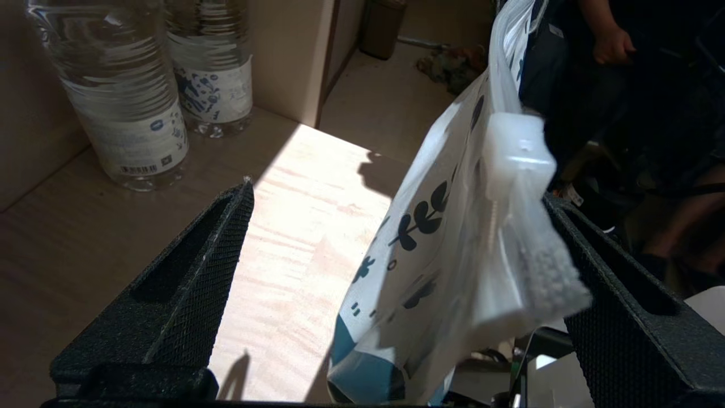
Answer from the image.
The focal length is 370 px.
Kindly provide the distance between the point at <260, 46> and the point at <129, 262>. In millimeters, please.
Around 223 millimeters.
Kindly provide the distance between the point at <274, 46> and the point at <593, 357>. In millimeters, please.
Around 347 millimeters.
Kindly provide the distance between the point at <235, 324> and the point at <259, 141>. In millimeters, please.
Around 195 millimeters.
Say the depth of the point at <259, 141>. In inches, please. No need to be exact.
It's roughly 15 inches from the lens.
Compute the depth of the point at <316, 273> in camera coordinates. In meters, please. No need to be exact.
The camera is 0.31 meters from the point at <316, 273>.
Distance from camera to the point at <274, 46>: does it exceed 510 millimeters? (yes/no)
no
